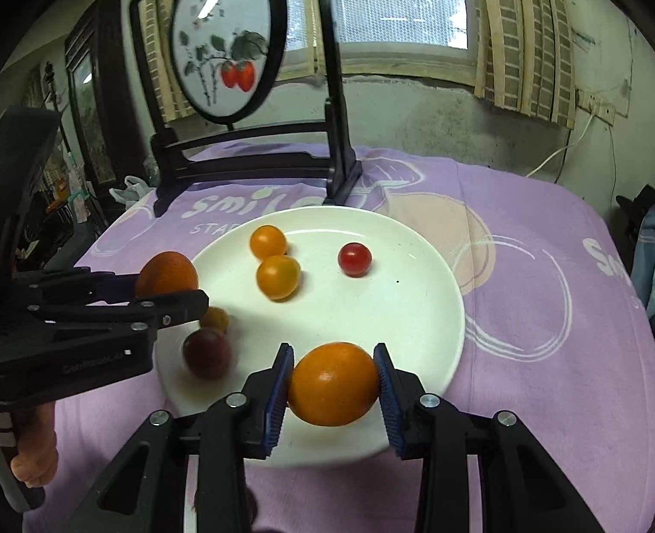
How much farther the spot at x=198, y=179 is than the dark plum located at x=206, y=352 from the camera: 0.267m.
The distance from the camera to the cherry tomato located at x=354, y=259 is 0.235m.
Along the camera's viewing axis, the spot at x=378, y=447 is 0.117m out.
